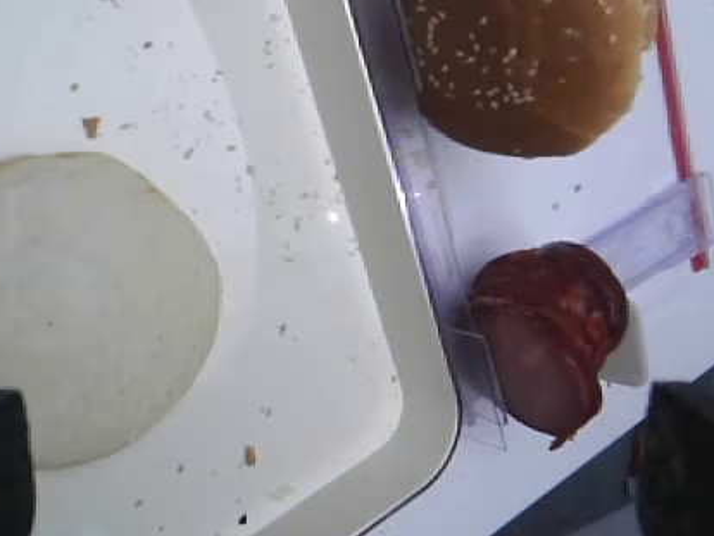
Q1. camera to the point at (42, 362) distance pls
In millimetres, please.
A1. 257

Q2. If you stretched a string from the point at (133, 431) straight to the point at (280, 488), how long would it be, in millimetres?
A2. 64

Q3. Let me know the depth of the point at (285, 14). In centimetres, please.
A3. 28.8

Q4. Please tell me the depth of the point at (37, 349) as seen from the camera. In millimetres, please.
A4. 256

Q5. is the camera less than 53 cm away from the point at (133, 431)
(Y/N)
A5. Y.

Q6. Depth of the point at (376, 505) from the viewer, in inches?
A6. 12.4

